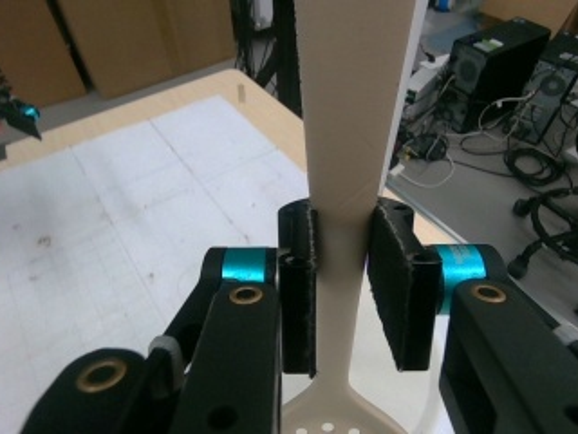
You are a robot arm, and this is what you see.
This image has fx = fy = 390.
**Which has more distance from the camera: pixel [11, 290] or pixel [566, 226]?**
pixel [566, 226]

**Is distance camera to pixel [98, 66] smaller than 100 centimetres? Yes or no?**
no

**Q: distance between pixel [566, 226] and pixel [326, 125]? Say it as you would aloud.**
one hundred sixty centimetres

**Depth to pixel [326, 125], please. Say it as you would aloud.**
eight centimetres

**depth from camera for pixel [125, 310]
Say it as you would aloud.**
forty-three centimetres

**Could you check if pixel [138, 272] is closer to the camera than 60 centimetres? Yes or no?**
yes

